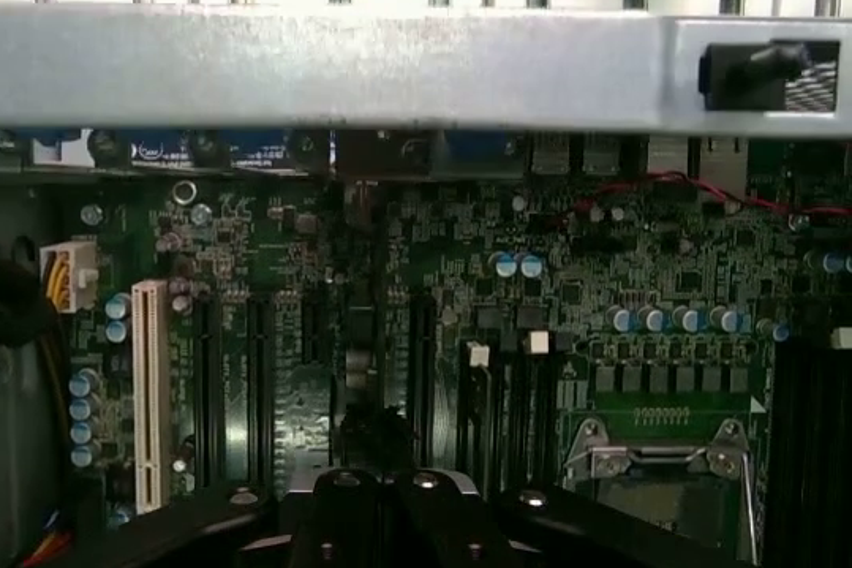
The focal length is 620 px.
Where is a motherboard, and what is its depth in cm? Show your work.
Location: (576, 326)
Edge pixels: (72, 362), (779, 352)
Apparent size = √((779 - 72)² + (362 - 352)²) = 707 px
Real size ≈ 27.7 cm
Distance = focal length · real size / apparent size = 620 · 27.7 / 707 = 24.3 cm
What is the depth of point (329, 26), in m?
0.084
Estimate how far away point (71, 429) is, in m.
0.236
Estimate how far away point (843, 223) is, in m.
0.239
